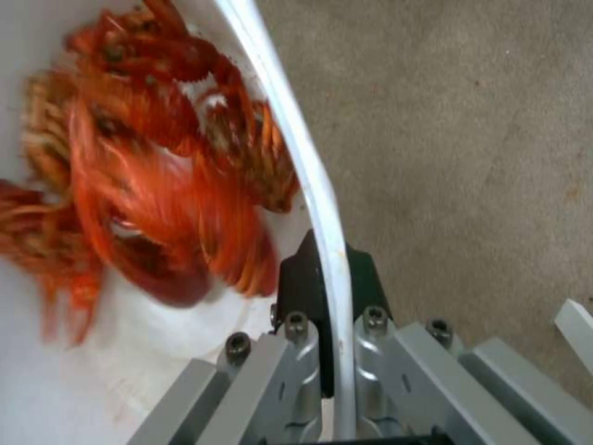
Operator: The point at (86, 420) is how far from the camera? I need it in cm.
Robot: about 19.2 cm
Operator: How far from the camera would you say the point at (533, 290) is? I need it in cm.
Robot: about 62.0 cm
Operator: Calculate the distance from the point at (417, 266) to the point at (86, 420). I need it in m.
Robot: about 0.639 m
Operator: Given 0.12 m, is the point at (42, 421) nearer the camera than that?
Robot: no
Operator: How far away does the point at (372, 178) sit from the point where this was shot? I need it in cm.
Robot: about 68.0 cm
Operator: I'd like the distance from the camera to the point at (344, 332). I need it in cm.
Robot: about 9.7 cm
